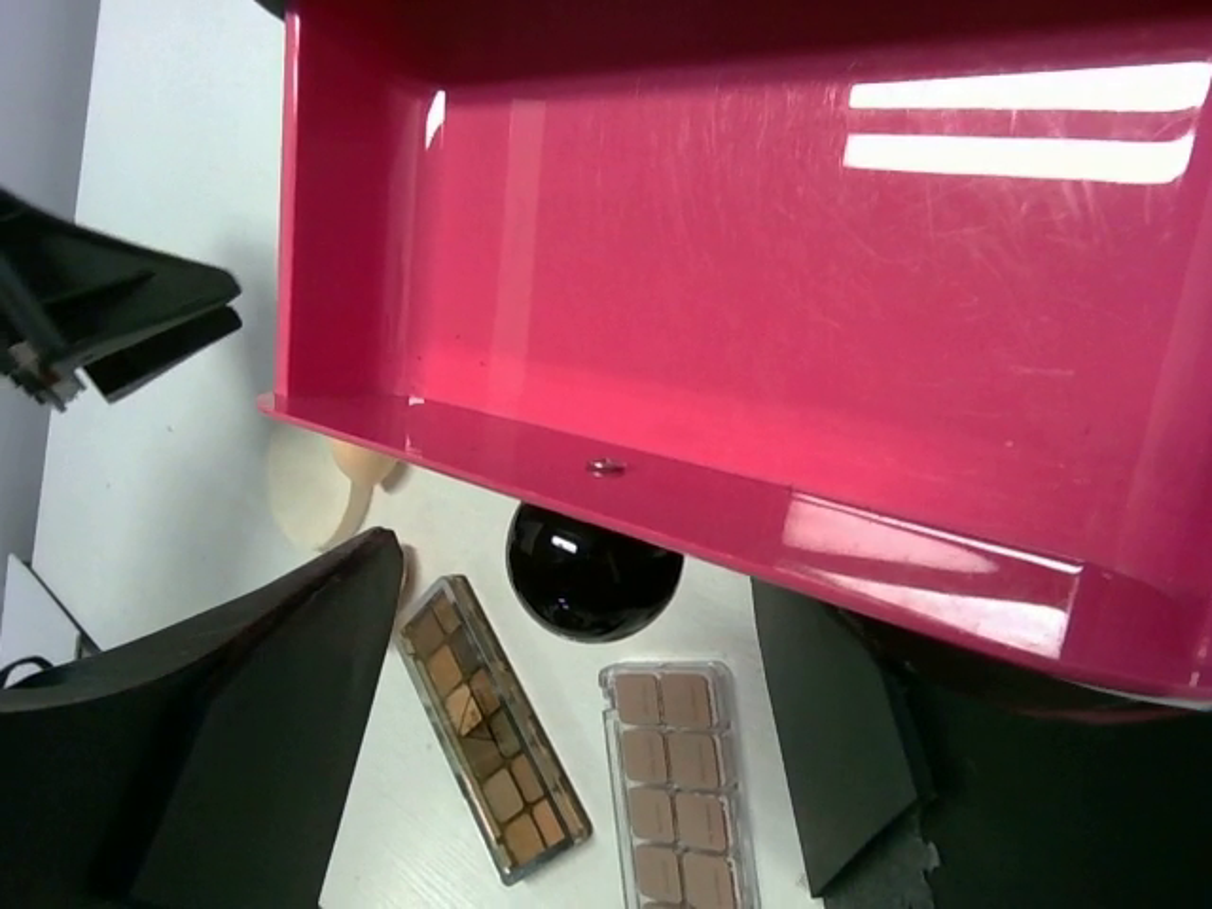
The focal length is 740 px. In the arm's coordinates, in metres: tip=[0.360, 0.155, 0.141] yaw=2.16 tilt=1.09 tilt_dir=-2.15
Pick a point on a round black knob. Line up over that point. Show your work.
Round black knob: at (591, 582)
Where the gripper would land: (575, 548)
Gap right in the picture ≈ 0.013 m
Gap up in the picture ≈ -0.006 m
Picture right, in the arm's axes = (cos(yaw), sin(yaw)) = (cos(2.16), sin(2.16)) = (-0.556, 0.831)
Picture up, in the arm's axes = (-sin(yaw), cos(yaw)) = (-0.831, -0.556)
Move = gap right × picture right + gap up × picture up = 0.013 × (-0.556, 0.831) + (-0.006) × (-0.831, -0.556) = (-0.002, 0.014) m
New position = tip + move = (0.360, 0.155) + (-0.002, 0.014) = (0.358, 0.169) m
Distance to move = √((-0.002)² + 0.014²) = 0.014 m
Already lined up (within 0.02 m)? 0.014 < 0.02, so yes
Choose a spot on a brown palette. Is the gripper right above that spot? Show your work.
Brown palette: at (527, 809)
Where the gripper would land: (575, 548)
Gap right in the picture ≈ -0.128 m
Gap up in the picture ≈ -0.120 m
Picture right, in the arm's axes = (cos(yaw), sin(yaw)) = (cos(2.16), sin(2.16)) = (-0.556, 0.831)
Picture up, in the arm's axes = (-sin(yaw), cos(yaw)) = (-0.831, -0.556)
Move = gap right × picture right + gap up × picture up = -0.128 × (-0.556, 0.831) + (-0.120) × (-0.831, -0.556) = (0.171, -0.040) m
New position = tip + move = (0.360, 0.155) + (0.171, -0.040) = (0.531, 0.115) m
Distance to move = √(0.171² + (-0.040)²) = 0.176 m
Lined up (within 0.02 m)? 0.176 ≥ 0.02, so no
